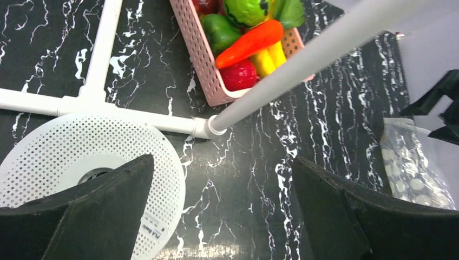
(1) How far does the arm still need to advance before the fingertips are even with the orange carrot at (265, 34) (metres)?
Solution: about 0.30m
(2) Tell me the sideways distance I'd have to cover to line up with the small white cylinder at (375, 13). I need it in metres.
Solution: 0.10m right
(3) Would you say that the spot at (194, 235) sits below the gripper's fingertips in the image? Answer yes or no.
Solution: yes
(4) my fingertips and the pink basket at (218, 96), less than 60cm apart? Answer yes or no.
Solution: yes
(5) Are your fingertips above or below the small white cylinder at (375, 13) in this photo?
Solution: below
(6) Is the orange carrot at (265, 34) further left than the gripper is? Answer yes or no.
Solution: no
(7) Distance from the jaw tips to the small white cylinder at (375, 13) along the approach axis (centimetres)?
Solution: about 7cm
